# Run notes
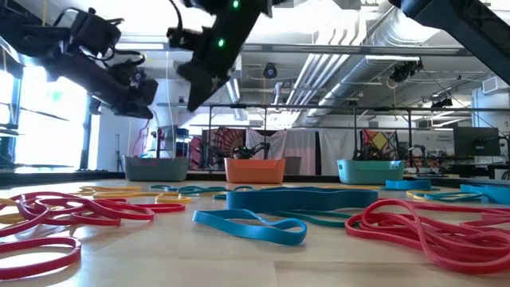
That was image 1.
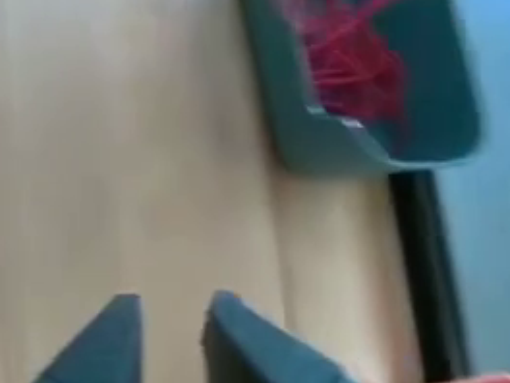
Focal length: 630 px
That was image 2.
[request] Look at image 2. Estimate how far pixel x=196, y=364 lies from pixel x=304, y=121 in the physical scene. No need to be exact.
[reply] approximately 12 centimeters
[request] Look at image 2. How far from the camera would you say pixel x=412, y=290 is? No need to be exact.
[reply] approximately 38 centimeters
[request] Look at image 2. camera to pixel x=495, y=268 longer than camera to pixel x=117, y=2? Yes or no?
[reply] yes
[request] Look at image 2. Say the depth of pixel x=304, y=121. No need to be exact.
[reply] approximately 30 centimeters
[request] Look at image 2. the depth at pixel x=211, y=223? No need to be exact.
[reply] approximately 30 centimeters
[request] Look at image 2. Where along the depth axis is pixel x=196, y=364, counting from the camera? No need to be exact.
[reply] approximately 27 centimeters
